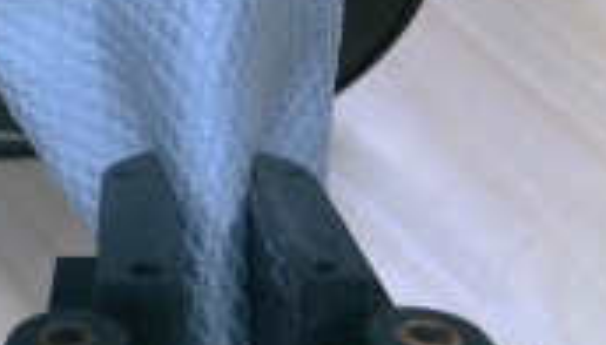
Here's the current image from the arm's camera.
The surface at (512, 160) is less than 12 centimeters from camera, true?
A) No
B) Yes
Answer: A)
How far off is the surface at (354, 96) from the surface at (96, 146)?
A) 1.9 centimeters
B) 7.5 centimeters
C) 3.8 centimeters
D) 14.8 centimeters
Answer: D)
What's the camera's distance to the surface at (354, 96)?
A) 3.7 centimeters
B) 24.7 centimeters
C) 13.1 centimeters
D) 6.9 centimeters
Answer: B)
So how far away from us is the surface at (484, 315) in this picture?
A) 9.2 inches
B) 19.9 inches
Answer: A)
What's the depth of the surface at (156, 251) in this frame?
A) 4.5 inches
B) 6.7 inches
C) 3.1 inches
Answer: C)
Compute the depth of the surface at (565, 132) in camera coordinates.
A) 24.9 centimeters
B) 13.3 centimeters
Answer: A)
